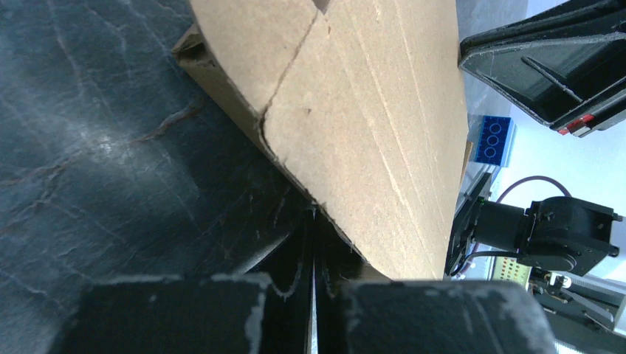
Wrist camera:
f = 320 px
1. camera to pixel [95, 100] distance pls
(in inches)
3.0 inches from the camera.
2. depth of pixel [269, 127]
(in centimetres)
It's about 7.4 centimetres away.
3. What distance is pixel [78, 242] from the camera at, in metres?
0.079 metres, roughly.
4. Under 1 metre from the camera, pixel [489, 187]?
yes
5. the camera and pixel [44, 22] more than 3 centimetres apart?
yes
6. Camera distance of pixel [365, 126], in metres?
Somewhere near 0.114 metres.
